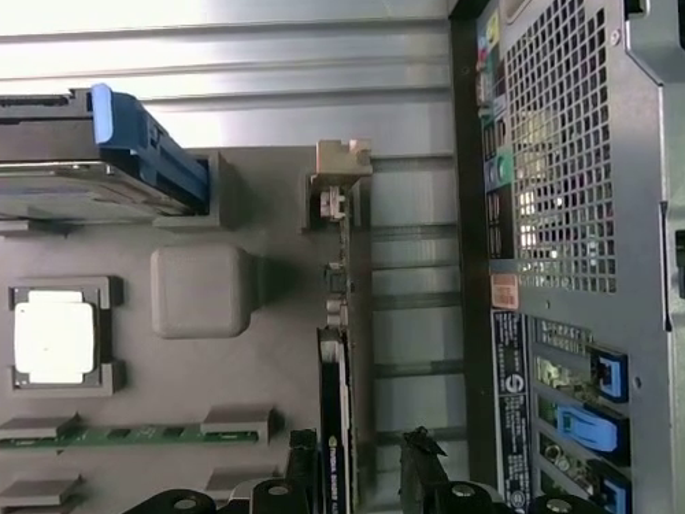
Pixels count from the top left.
Estimate the distance from the camera to the gpu seen at (332,421). (in centimeters) Use a full sentence.
The distance between the lens and the gpu seen at (332,421) is 23.0 cm.

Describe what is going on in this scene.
A gripper is positioned over a grey surface where computer parts sit in holders, including a processor, a green circuit board stick, an upright card and a drive with a blue frame. To the right is a metal computer case with a mesh panel and coloured ports. Ridged metal surfaces run along the top and between the parts and the case.

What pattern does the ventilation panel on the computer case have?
A grid of small holes

How far off is the holder seen at (43,496) from whoever took this picture? (in centimeters) Use a full sentence.
Relative to the camera, the holder seen at (43,496) sits at a depth of 27.3 cm.

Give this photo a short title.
Computer parts beside a PC case

Guess how far the spot at pixel (273,126) is from the lens. (in centimeters) Use a full sentence.
The distance from the camera to the spot at pixel (273,126) comes out to 31.4 cm.

